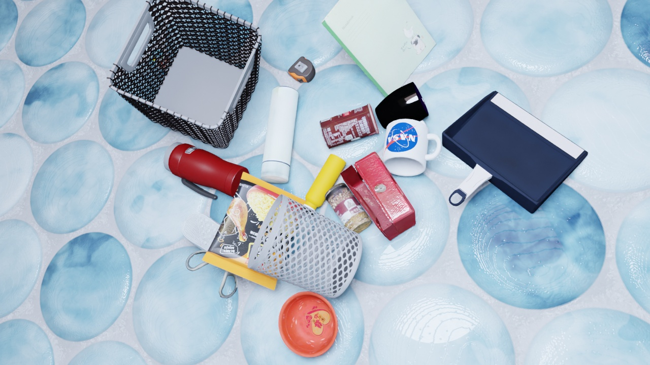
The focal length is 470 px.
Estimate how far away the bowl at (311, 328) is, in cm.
95.9
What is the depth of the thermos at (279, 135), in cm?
110.6
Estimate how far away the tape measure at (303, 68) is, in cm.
115.9
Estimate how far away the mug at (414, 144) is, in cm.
98.5
